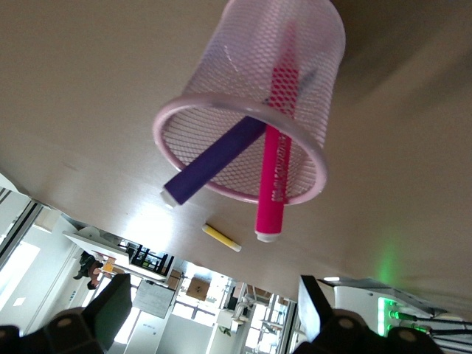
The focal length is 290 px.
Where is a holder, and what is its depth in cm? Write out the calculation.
Position in the image: (251, 44)
Edge pixels: (186, 85), (329, 104)
Size in the image = √((329 − 186)² + (104 − 85)²) = 144 px
True size ≈ 7.1 cm
Depth = focal length × true size / size in the image = 290 × 7.1 / 144 = 14.3 cm
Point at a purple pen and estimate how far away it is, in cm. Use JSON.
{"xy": [218, 158], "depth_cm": 15.9}
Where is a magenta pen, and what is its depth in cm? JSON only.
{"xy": [274, 169], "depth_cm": 14.7}
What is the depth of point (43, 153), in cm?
56.0
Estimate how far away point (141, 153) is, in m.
0.417
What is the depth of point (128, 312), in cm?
14.5
